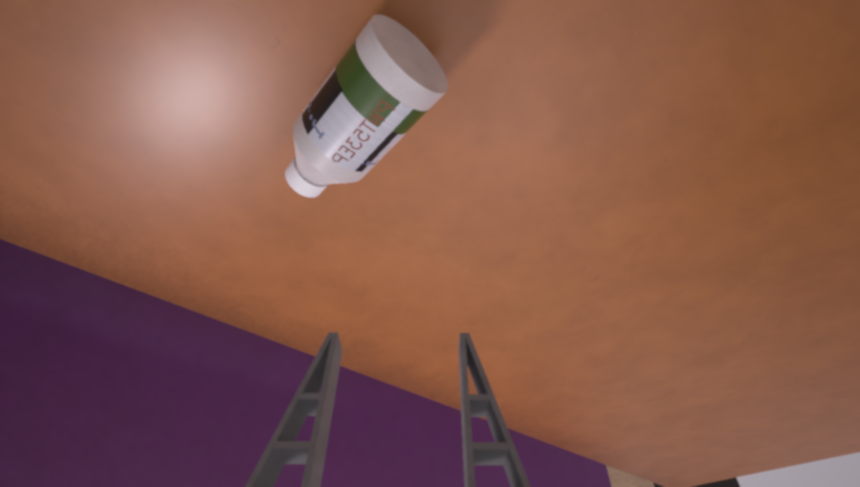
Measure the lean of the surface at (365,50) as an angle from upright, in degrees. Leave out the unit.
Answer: 32
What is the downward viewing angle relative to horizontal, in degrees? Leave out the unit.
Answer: 43
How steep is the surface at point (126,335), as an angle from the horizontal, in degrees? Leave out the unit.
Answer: 90
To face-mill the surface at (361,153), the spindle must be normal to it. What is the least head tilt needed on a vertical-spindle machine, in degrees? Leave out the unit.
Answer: 19
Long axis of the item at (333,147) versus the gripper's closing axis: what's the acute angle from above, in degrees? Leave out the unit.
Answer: 48
